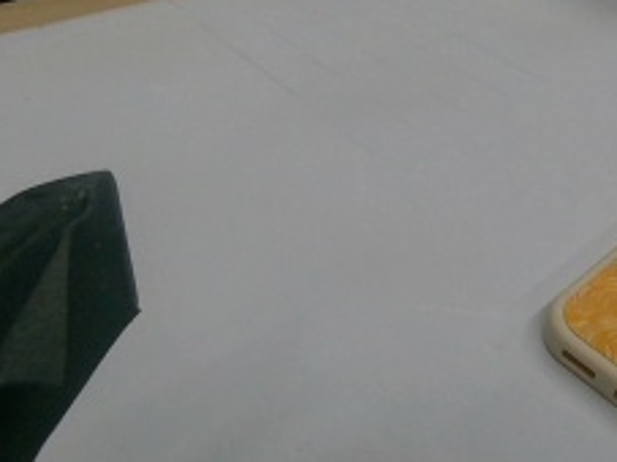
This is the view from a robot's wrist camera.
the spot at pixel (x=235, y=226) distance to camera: 24 centimeters
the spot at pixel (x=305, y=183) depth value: 26 centimeters
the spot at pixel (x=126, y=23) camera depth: 38 centimeters
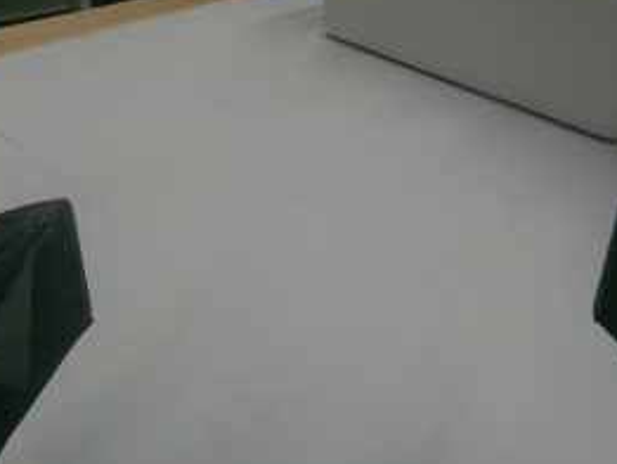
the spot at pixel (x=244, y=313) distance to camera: 21 centimeters
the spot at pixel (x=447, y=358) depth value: 20 centimeters
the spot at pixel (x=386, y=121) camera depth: 34 centimeters
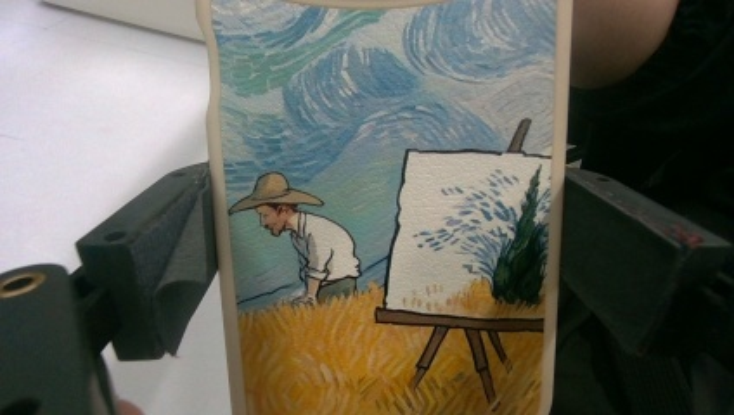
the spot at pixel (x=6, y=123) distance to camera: 21 centimeters
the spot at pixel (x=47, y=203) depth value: 18 centimeters
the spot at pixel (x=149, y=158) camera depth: 21 centimeters
